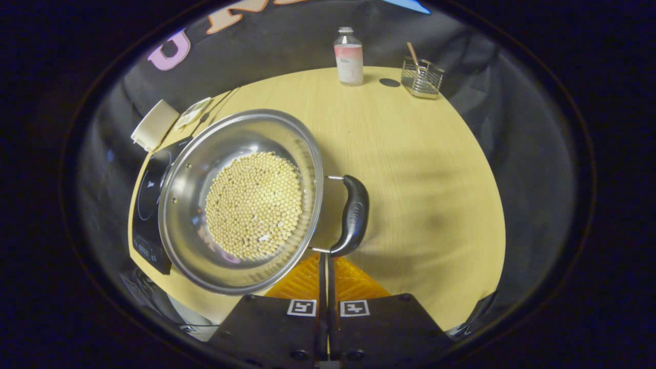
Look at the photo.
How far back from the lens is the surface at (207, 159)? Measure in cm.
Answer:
22.5 cm
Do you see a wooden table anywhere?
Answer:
yep
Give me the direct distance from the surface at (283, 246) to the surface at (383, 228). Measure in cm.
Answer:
12.1 cm
